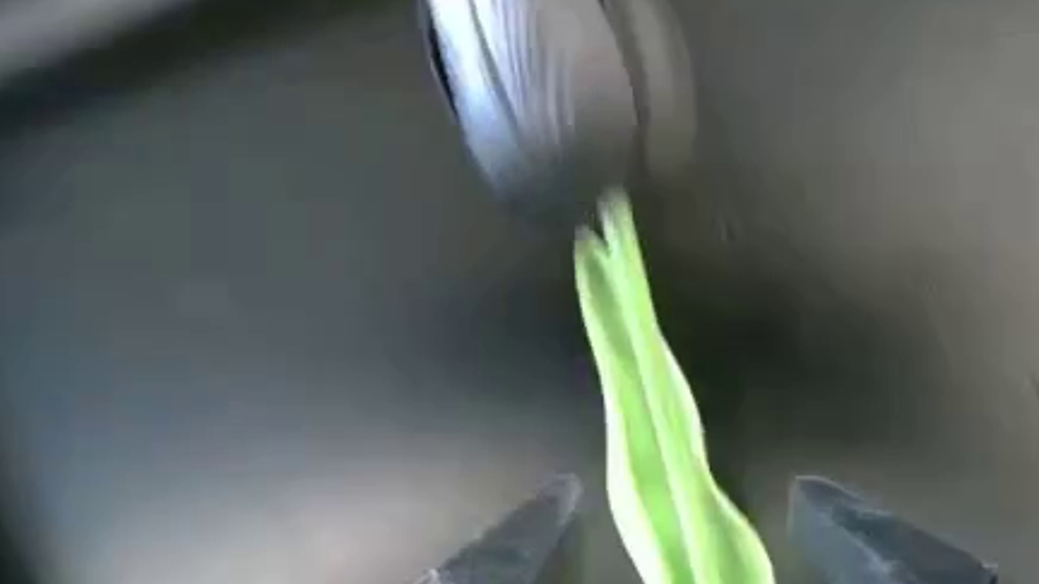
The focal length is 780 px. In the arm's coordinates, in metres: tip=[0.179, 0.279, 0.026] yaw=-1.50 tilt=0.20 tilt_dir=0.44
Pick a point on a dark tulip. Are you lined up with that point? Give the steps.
Dark tulip: at (530, 54)
Going straight down, the gripper lands at: (691, 487)
Offset right in the image ≈ -0.021 m
Offset up in the image ≈ 0.060 m
Image right, in the arm's axes = (cos(yaw), sin(yaw)) = (cos(-1.50), sin(-1.50)) = (0.071, -0.997)
Image up, in the arm's axes = (-sin(yaw), cos(yaw)) = (0.997, 0.071)
Move = offset right · image right + offset up · image up = -0.021 · (0.071, -0.997) + 0.060 · (0.997, 0.071) = (0.058, 0.025) m
New position = tip + move = (0.179, 0.279) + (0.058, 0.025) = (0.237, 0.304) m
Distance to move = √(0.058² + 0.025²) = 0.063 m
Lined up (within 0.02 m)? 0.063 ≥ 0.02, so no
